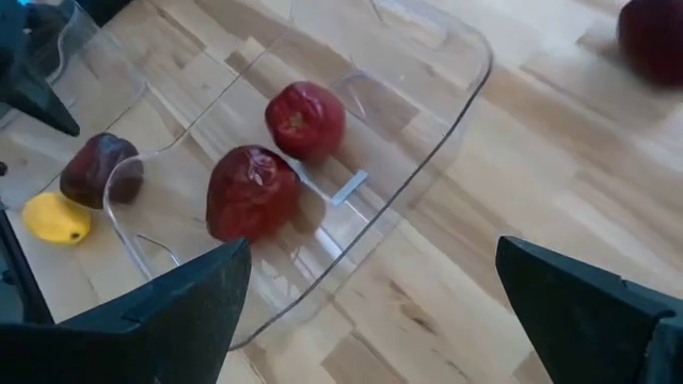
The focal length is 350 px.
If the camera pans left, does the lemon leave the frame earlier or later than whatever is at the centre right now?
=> later
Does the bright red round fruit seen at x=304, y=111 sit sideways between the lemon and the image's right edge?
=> yes
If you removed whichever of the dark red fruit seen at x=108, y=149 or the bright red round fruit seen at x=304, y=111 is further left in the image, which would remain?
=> the bright red round fruit
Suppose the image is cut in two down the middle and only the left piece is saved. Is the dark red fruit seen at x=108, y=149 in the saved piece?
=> yes
